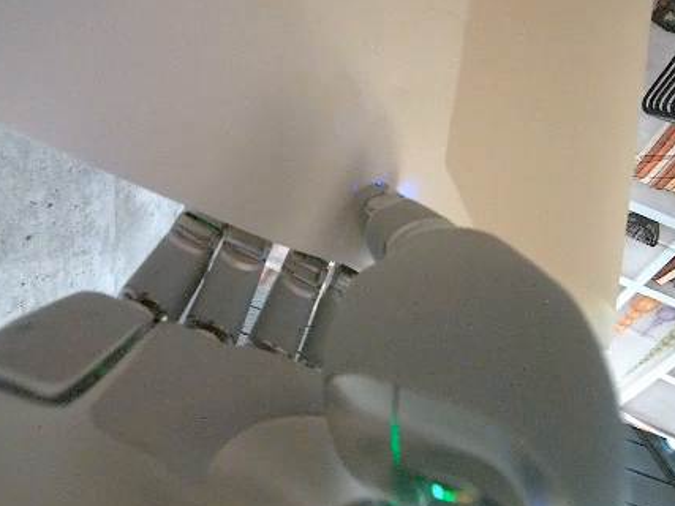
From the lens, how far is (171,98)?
11.4 cm

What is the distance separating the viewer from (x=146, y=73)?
4.35 inches

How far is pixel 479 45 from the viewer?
15.1cm

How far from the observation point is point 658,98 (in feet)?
1.23

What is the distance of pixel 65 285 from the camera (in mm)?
591

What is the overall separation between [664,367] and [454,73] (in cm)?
118.5

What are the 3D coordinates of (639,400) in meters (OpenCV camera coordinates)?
(0.795, 0.370, 1.052)

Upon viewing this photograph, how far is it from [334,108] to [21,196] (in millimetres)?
527

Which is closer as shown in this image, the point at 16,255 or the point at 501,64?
the point at 501,64

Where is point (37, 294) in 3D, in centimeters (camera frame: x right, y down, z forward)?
(-49.9, 6.4, 51.9)

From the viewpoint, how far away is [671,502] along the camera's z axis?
6.513ft

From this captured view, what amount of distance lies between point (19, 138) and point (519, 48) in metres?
0.54

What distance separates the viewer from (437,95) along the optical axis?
0.481ft

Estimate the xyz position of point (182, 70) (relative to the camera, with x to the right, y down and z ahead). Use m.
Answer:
(-0.052, -0.057, 0.114)

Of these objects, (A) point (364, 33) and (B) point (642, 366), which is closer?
(A) point (364, 33)

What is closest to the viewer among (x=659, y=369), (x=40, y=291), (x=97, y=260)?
(x=40, y=291)

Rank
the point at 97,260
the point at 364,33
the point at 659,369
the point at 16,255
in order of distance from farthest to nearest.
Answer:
the point at 659,369, the point at 97,260, the point at 16,255, the point at 364,33

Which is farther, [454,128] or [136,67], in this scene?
[454,128]

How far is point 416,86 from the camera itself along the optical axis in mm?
143

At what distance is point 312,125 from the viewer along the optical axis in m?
0.13

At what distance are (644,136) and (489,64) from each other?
79.8cm

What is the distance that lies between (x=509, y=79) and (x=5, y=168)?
54.4 centimetres
